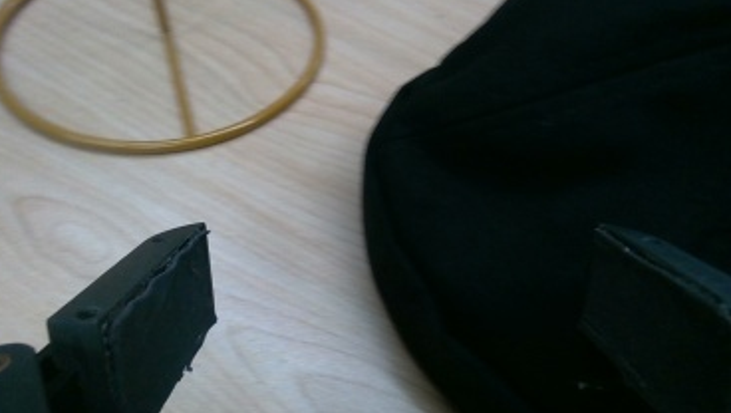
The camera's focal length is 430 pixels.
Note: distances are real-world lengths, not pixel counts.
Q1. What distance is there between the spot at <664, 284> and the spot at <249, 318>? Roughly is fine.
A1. ~5in

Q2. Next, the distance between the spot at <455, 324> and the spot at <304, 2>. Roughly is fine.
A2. Looks like 8in.

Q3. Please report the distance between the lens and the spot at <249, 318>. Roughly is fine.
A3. About 6in from the camera.

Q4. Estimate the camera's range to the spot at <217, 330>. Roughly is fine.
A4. Depth: 6in.

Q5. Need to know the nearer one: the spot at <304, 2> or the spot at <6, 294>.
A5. The spot at <6, 294> is closer.

